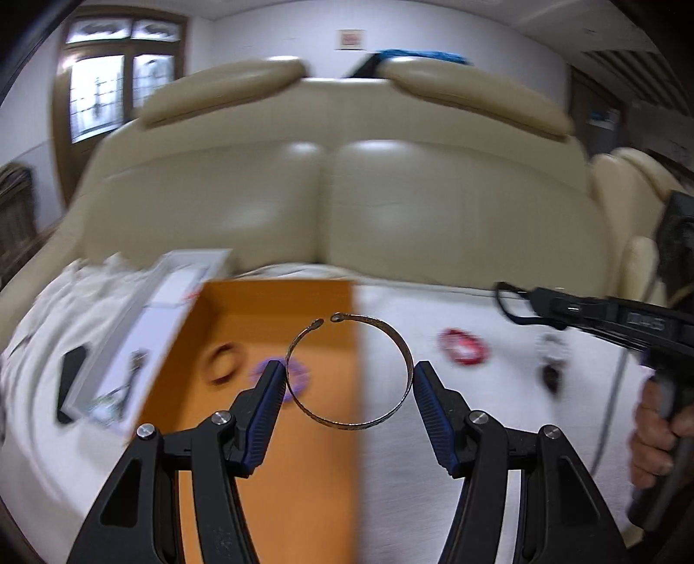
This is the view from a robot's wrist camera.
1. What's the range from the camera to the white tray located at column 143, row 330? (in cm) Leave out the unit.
31.4
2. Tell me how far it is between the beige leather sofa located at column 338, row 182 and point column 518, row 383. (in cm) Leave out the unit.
42.8
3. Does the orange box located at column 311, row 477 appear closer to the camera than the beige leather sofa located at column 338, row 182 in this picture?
Yes
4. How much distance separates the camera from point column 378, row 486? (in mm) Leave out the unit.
190
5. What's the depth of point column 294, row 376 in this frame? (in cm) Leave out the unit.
27.2
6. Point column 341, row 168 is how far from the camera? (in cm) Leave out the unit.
45.4
